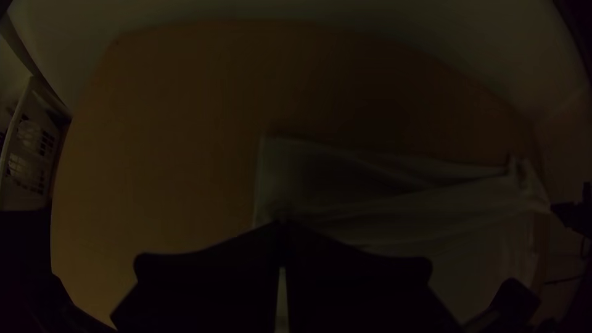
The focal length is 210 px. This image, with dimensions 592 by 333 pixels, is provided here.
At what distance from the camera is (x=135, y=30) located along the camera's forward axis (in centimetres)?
24.4

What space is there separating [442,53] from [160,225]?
53.0cm

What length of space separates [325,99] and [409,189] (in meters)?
0.127

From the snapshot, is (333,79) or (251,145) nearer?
(251,145)

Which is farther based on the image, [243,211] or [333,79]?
[333,79]

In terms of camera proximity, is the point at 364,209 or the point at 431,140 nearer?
the point at 364,209

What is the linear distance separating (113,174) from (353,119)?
261 millimetres

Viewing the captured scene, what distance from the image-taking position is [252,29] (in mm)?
250

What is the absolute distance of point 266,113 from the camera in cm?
20.6

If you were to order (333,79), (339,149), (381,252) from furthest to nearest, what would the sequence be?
(333,79), (339,149), (381,252)

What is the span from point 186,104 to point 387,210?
0.222m

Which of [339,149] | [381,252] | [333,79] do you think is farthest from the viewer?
[333,79]

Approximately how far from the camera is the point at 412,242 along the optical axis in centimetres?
16.4

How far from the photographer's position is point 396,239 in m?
0.163

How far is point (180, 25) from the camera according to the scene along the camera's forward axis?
0.812ft

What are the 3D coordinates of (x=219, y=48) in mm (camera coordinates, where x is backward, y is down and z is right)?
(-232, -154, -81)

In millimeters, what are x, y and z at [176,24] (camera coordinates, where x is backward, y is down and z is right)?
(-248, -228, -168)

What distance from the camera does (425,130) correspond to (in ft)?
0.729

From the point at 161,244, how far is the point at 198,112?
13.3 cm

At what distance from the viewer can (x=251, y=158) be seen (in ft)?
0.624

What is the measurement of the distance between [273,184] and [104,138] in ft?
0.674

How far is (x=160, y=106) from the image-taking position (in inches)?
7.85

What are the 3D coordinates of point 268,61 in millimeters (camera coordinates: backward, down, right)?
(-230, -128, -17)
